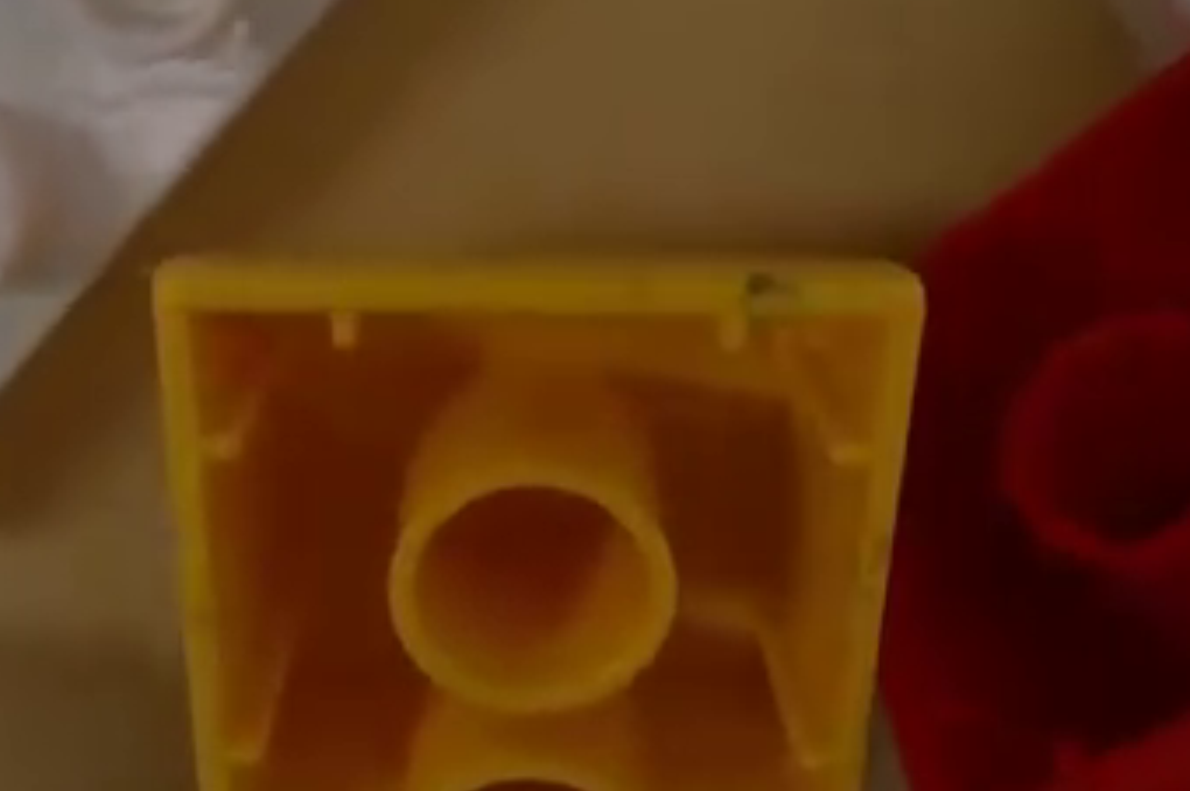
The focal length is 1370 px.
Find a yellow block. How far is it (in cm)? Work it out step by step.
Position in the image: (537, 533)
Edge pixels: (197, 743), (862, 743)
Size in the image = 862 - 197 = 665 px
Real size ≈ 3.3 cm
Distance from the camera = focal length · real size / size in the image = 1370 · 3.3 / 665 = 6.8 cm
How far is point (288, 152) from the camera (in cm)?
8.1
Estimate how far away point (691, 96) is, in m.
0.08
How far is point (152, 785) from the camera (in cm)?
9.5
